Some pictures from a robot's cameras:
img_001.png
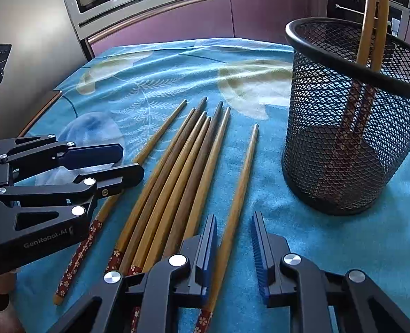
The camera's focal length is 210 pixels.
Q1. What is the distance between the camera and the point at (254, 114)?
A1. The distance from the camera to the point at (254, 114) is 7.4 inches.

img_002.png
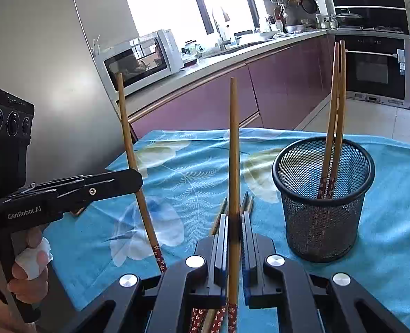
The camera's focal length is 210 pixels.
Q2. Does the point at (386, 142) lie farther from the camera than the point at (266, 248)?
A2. yes

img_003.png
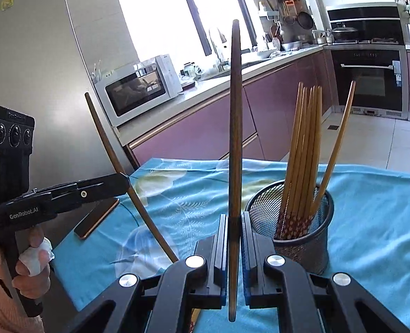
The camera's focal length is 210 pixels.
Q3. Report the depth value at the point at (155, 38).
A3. From the viewpoint of this photo, the point at (155, 38) is 56.0 inches away.

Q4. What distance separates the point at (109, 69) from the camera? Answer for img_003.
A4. From where the picture was taken, the point at (109, 69) is about 46.1 inches away.

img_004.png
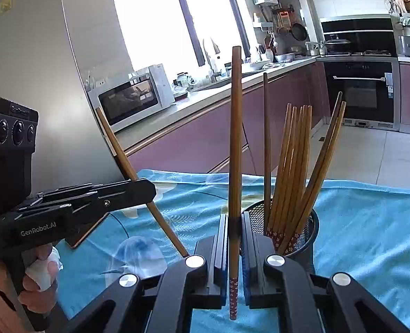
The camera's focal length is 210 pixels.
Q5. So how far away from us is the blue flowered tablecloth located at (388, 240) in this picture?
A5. The blue flowered tablecloth located at (388, 240) is at a depth of 7.8 inches.

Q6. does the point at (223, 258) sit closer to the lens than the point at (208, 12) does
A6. yes

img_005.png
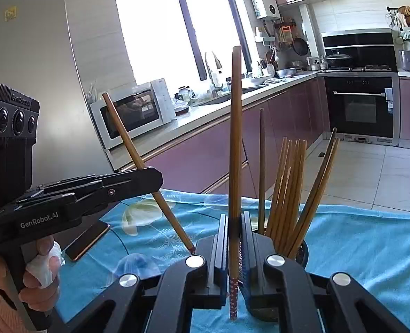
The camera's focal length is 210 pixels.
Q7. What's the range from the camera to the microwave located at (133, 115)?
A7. Relative to the camera, the microwave located at (133, 115) sits at a depth of 40.0 inches.

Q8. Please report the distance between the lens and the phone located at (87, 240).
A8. The camera sees the phone located at (87, 240) at a depth of 19.2 inches.

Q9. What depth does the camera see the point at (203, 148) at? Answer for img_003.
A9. The range from the camera to the point at (203, 148) is 41.6 inches.

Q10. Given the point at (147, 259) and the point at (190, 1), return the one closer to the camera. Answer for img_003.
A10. Between the point at (190, 1) and the point at (147, 259), the nearer to the camera turns out to be the point at (147, 259).

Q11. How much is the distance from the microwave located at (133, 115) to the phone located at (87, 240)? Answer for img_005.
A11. As the crow flies, the microwave located at (133, 115) to the phone located at (87, 240) is 27.3 inches.

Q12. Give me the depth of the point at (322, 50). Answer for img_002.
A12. The point at (322, 50) appears at a camera distance of 66.1 inches.

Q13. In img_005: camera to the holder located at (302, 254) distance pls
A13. The camera's distance to the holder located at (302, 254) comes out to 7.6 inches.

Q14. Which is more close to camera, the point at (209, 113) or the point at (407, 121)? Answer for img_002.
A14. Looking at the point at (209, 113) and the point at (407, 121), the camera sits closer to the point at (209, 113).

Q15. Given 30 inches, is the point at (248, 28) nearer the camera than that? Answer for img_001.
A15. no

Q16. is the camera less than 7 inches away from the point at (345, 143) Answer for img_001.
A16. yes

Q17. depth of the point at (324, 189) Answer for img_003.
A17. The point at (324, 189) is at a depth of 7.2 inches.

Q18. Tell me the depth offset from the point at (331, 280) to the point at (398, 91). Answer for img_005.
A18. Along the viewing axis, the point at (398, 91) lies beyond the point at (331, 280) by 48.3 inches.

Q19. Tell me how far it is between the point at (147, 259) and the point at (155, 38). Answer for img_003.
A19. The direct distance between the point at (147, 259) and the point at (155, 38) works out to 63.4 inches.

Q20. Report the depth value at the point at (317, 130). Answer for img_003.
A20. Seen from the camera, the point at (317, 130) lies at a depth of 7.8 inches.

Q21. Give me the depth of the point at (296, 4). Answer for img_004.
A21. Along the camera's viewing axis, the point at (296, 4) is 78.1 inches out.

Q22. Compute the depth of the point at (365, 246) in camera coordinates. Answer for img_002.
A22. From the lens, the point at (365, 246) is about 6.5 inches away.

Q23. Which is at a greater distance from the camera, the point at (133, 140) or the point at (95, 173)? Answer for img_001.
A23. When the point at (133, 140) and the point at (95, 173) are compared by camera distance, the farther is the point at (133, 140).

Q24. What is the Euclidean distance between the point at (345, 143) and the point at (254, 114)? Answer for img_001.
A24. Straight-line distance, the point at (345, 143) to the point at (254, 114): 4.5 inches.

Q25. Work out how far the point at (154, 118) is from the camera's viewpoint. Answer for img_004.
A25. From the lens, the point at (154, 118) is about 38.8 inches away.

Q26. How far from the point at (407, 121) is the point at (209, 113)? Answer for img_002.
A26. The segment joining the point at (209, 113) and the point at (407, 121) has a length of 70.9 inches.

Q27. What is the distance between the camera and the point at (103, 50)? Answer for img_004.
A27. The camera is separated from the point at (103, 50) by 44.9 inches.

